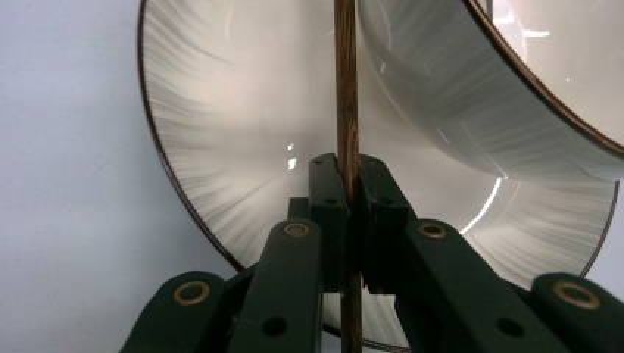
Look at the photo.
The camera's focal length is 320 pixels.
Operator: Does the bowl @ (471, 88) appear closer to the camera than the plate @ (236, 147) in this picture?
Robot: yes
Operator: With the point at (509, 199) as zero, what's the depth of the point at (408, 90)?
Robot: -1.8in
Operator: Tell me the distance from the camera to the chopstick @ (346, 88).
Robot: 3.8in
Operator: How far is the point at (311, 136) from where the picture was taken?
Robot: 4.7in
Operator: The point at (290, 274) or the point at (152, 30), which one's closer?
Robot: the point at (290, 274)
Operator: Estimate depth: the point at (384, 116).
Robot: 5.1in
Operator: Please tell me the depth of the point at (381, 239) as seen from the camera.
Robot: 3.1in
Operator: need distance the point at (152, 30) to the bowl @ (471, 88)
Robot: 3.3in
